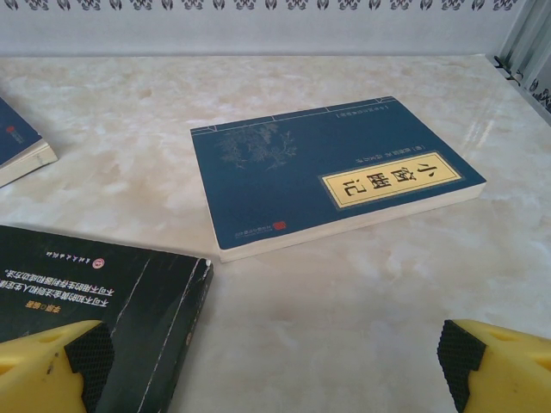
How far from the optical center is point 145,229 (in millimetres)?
218

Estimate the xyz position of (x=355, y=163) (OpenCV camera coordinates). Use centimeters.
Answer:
(5.7, -3.4, 24.4)

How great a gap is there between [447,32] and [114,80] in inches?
15.27

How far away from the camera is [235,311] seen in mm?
182

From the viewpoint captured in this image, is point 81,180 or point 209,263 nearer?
point 209,263

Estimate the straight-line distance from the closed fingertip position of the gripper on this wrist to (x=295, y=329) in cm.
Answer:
8.6

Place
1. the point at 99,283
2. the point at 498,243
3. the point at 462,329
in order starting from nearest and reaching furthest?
the point at 462,329 → the point at 99,283 → the point at 498,243

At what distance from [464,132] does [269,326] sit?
0.780ft

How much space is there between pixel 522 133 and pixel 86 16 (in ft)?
1.558

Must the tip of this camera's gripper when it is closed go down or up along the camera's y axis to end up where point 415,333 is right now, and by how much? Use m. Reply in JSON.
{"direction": "down", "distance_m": 0.028}

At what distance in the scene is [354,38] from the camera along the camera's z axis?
15.98 inches

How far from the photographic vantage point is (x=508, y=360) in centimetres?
6.8

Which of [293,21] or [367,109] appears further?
[293,21]

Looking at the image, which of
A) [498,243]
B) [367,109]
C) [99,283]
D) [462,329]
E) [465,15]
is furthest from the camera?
[465,15]

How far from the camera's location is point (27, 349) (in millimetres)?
73

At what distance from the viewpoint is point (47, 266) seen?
18.1 cm

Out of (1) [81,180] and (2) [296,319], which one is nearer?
(2) [296,319]

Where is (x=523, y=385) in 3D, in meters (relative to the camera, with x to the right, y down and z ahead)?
(0.048, 0.034, 0.065)

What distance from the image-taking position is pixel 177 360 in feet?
0.493

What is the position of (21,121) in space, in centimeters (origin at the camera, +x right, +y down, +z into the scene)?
(-20.1, -7.0, 26.4)

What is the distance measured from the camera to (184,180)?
0.249 meters

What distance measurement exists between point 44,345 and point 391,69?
0.387 m

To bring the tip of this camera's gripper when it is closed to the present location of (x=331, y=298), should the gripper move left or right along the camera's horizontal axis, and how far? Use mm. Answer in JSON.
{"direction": "right", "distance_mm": 30}

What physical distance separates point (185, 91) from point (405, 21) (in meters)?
0.272

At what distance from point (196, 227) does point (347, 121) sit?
0.502 feet

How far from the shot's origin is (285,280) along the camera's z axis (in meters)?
0.194

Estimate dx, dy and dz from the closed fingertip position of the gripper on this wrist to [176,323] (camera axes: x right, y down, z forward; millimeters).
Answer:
(-48, 19, 68)
